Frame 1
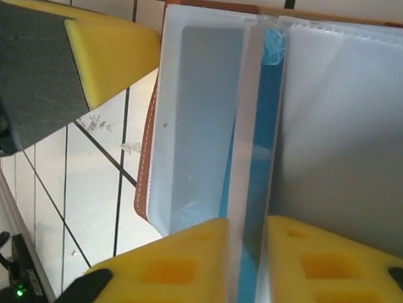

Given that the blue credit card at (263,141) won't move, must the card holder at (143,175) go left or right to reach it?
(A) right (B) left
A
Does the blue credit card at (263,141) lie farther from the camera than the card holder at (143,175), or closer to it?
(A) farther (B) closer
B
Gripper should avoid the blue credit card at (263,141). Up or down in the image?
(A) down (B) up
A
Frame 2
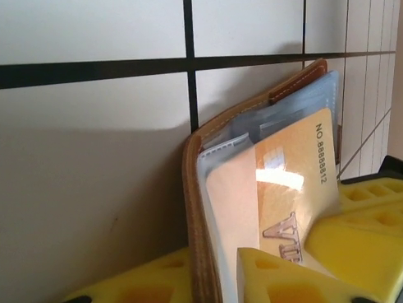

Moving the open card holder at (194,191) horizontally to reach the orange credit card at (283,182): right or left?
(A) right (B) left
A
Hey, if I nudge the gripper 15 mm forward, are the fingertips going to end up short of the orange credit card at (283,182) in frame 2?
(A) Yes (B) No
A
